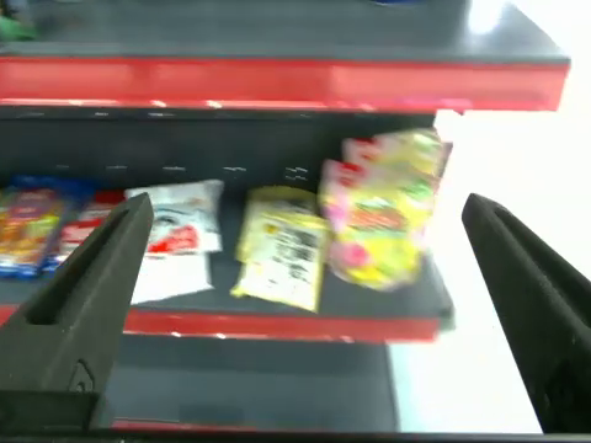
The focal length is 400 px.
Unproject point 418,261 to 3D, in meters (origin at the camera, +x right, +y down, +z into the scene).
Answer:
(0.200, 0.065, 0.673)

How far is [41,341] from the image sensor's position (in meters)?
0.072

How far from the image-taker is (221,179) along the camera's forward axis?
83.2 centimetres

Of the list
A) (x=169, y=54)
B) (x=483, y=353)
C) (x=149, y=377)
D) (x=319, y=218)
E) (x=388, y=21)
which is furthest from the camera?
(x=483, y=353)

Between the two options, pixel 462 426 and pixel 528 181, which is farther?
pixel 528 181

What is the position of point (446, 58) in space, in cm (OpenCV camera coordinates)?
(12.7, -13.8, 34.8)

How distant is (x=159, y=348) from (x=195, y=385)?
0.135 metres

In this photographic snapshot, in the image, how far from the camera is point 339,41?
1.212 ft

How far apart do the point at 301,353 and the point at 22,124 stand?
2.593 feet

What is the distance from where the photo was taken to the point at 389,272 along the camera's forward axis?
671mm

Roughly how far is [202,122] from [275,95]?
437 millimetres

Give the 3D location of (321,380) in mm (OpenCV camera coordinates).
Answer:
(64, 384, 983)

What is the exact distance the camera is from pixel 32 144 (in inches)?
30.55

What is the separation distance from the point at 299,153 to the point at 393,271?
29.0 cm

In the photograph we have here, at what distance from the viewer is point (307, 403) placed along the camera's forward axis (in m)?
0.952

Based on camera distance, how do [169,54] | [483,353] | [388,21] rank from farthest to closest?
[483,353]
[388,21]
[169,54]

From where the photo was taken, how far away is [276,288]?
0.660m

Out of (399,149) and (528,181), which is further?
(528,181)

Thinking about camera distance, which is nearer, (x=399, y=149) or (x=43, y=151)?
(x=399, y=149)

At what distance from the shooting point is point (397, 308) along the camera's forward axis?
2.201 feet

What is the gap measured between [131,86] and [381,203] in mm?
387

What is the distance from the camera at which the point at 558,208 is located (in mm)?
1644

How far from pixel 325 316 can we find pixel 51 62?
49.9 cm
